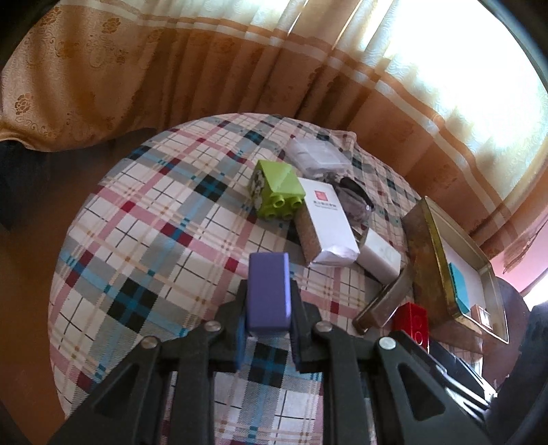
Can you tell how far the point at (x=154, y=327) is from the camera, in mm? 87
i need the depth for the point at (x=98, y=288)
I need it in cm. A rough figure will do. 8
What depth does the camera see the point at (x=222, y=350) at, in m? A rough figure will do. 0.07
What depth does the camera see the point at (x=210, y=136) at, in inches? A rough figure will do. 8
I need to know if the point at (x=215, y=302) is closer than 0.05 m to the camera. No
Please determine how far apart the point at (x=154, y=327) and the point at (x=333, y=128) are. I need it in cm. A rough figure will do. 64
